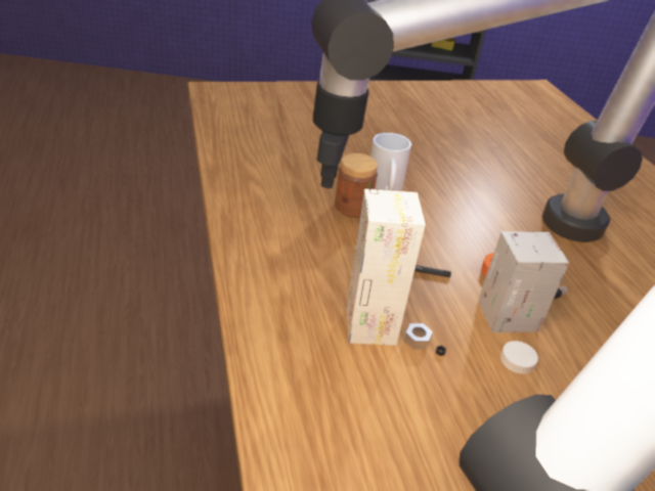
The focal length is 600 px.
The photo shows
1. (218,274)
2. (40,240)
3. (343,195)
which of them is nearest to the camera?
(218,274)

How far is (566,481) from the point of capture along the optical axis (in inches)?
17.19

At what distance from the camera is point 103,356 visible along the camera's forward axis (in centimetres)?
175.4

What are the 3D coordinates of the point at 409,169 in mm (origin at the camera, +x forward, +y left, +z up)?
(1201, -166, 153)

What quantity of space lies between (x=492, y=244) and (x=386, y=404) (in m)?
0.406

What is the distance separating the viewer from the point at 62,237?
85.24 inches

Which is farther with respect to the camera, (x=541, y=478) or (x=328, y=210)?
(x=328, y=210)

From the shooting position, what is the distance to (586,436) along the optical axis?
424mm

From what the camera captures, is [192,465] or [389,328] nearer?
[389,328]

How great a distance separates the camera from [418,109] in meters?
1.430

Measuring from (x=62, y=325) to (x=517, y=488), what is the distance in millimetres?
1680

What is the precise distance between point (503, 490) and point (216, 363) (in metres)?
1.400

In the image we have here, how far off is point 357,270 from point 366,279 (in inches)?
0.96

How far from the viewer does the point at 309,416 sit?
71.2cm

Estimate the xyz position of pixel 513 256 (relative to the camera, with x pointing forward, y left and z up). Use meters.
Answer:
(0.787, -0.245, -0.014)

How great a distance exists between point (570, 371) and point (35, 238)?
76.00 inches

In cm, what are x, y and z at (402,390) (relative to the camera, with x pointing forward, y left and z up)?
(75.6, -9.5, -18.3)

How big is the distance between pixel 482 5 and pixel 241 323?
0.521 metres

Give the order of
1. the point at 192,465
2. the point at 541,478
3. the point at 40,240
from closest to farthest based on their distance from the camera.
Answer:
the point at 541,478, the point at 192,465, the point at 40,240

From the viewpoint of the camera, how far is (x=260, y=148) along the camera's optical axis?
1211mm

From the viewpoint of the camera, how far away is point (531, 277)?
0.793 meters

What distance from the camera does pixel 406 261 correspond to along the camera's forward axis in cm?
72.4

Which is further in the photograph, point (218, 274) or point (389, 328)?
point (218, 274)
